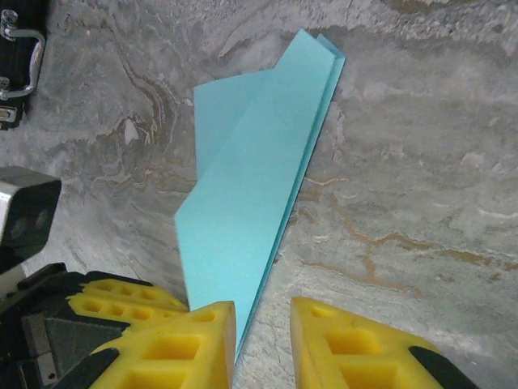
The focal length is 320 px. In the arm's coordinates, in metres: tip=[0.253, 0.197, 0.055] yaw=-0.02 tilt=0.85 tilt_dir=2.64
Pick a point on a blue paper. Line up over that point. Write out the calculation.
Blue paper: at (260, 119)
Spot straight below the gripper: (338, 278)
Gap right in the image ≈ -0.038 m
Gap up in the image ≈ 0.064 m
Image right, in the arm's axes = (cos(yaw), sin(yaw)) = (cos(-0.02), sin(-0.02)) = (1.000, -0.020)
Image up, in the arm's axes = (-sin(yaw), cos(yaw)) = (0.020, 1.000)
Move = gap right × image right + gap up × image up = -0.038 × (1.000, -0.020) + 0.064 × (0.020, 1.000) = (-0.037, 0.065) m
Target = tip + move = (0.253, 0.197) + (-0.037, 0.065) = (0.216, 0.262) m
Length of the move = √((-0.037)² + 0.065²) = 0.075 m
Already lined up (within 0.02 m)? 0.075 ≥ 0.02, so no
